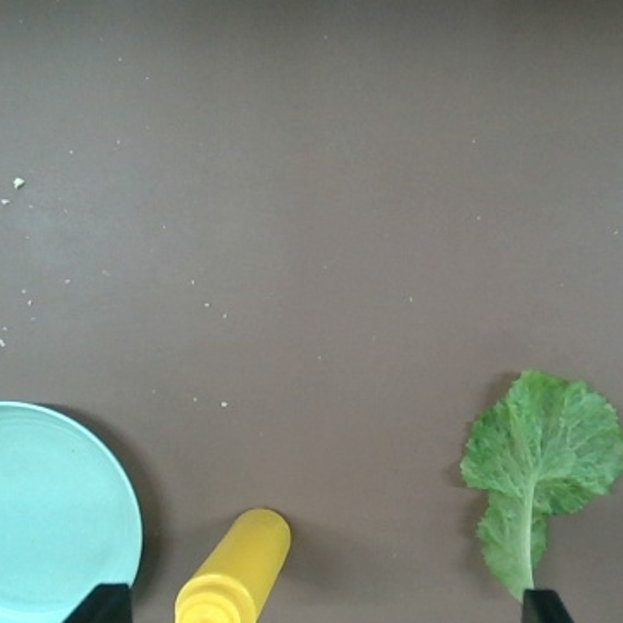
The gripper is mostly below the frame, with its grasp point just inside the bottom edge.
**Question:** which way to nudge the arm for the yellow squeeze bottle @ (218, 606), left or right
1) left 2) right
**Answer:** 1

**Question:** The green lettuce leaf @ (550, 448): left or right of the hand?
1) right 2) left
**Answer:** 1

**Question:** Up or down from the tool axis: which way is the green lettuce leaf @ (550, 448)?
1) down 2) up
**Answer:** 1

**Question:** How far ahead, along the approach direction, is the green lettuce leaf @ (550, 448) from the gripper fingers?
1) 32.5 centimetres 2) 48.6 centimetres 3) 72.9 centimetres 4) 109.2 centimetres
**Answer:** 1

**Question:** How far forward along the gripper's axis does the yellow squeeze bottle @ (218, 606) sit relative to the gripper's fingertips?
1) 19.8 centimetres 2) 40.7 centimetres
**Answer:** 1

